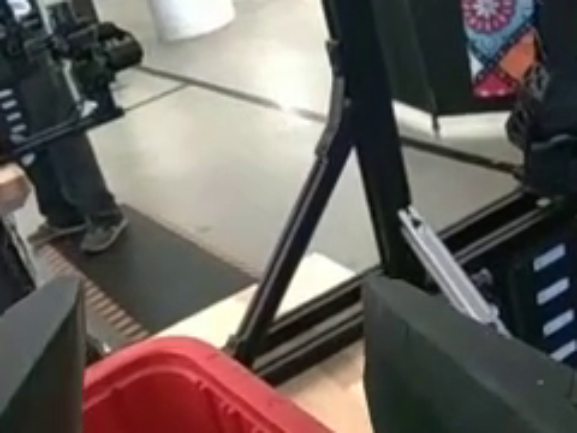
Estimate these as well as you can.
**Question:** Distance from camera to the spot at pixel (104, 203): does it exceed 200 centimetres?
**Answer:** Yep.

**Question:** Which of these two is further from the camera: the spot at pixel (530, 215), the spot at pixel (498, 1)? Use a full sentence.
**Answer:** Of the spot at pixel (530, 215) and the spot at pixel (498, 1), the more distant from the viewpoint is the spot at pixel (498, 1).

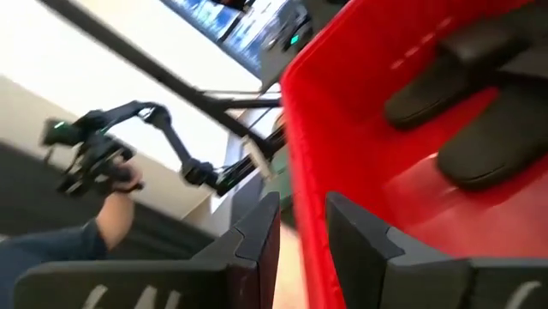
**Question:** Distance from camera to the spot at pixel (162, 183): does it exceed 100 centimetres?
**Answer:** Yep.

**Question:** Which of these two is further from the camera: the spot at pixel (467, 239), the spot at pixel (434, 95)? Use a full sentence.
**Answer:** Of the spot at pixel (467, 239) and the spot at pixel (434, 95), the more distant from the viewpoint is the spot at pixel (434, 95).

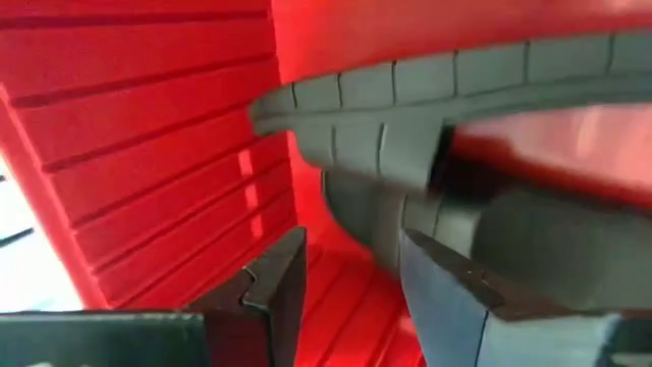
**Question:** Distance from camera to the spot at pixel (256, 153): does it exceed 40 centimetres?
**Answer:** Nope.

**Question:** Which of these two is further from the camera: the spot at pixel (156, 185), the spot at pixel (275, 324)? Use a full sentence.
**Answer:** Of the spot at pixel (156, 185) and the spot at pixel (275, 324), the more distant from the viewpoint is the spot at pixel (156, 185).

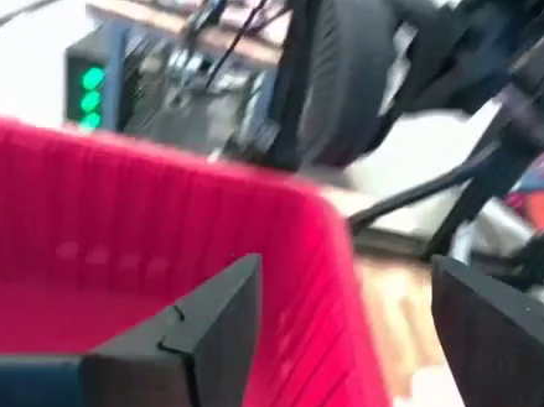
**Question:** Distance from camera to the spot at pixel (322, 202): does it exceed 67 centimetres?
**Answer:** Nope.

**Question:** Which of these two is further from the camera: the spot at pixel (79, 62), the spot at pixel (207, 358)? Use a full sentence.
**Answer:** Of the spot at pixel (79, 62) and the spot at pixel (207, 358), the more distant from the viewpoint is the spot at pixel (79, 62).

